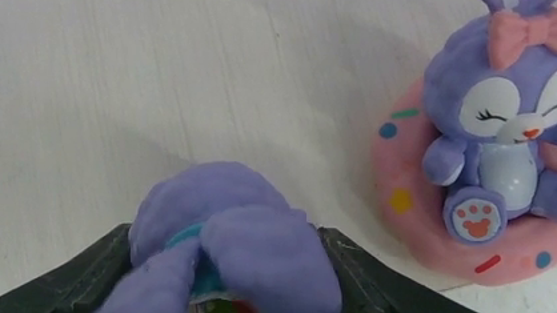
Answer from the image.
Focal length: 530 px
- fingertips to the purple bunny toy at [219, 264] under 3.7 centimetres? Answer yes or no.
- no
